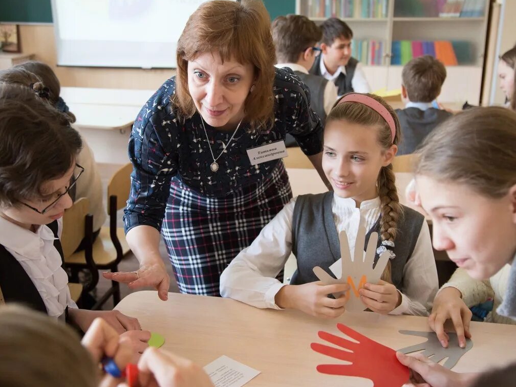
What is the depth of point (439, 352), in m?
1.261
